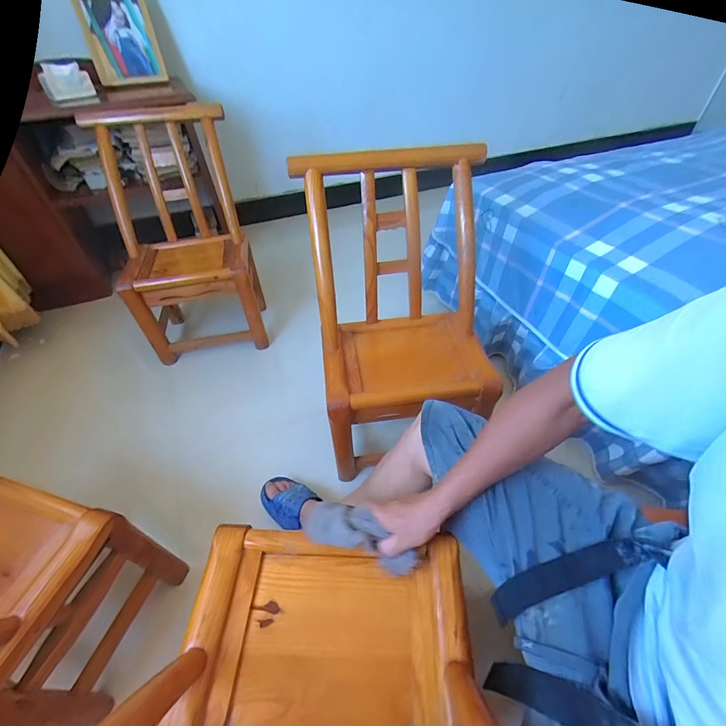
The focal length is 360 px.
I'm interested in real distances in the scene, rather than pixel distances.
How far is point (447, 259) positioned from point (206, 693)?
1313mm

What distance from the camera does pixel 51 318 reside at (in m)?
1.34

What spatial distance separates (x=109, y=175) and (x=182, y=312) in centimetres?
49.2

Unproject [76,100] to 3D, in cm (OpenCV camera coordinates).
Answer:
(-93.8, -85.8, 117.3)

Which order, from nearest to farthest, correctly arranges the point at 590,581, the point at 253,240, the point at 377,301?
1. the point at 590,581
2. the point at 377,301
3. the point at 253,240

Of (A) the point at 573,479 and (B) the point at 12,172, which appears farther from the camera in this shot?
(B) the point at 12,172

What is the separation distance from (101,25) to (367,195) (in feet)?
4.12

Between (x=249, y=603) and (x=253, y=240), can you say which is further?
(x=253, y=240)

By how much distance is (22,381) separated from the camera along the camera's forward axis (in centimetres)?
124.1

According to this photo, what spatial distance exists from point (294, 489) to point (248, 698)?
45.0 centimetres

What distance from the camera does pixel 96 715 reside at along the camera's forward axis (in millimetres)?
633

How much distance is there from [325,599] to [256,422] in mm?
831

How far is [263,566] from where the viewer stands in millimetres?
542

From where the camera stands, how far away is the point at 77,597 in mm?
583

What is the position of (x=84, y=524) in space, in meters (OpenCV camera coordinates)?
(-0.452, 0.263, 0.582)

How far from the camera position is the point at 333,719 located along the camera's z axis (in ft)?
1.39

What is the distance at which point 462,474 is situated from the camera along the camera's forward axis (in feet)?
1.54

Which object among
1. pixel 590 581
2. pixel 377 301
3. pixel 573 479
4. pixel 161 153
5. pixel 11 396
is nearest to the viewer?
pixel 590 581

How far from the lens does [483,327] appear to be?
125.4 cm

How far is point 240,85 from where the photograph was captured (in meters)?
1.55

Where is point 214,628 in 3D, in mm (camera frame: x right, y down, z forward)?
(-197, 353, 476)

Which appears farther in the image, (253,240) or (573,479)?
(253,240)

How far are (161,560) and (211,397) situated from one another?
0.64 m
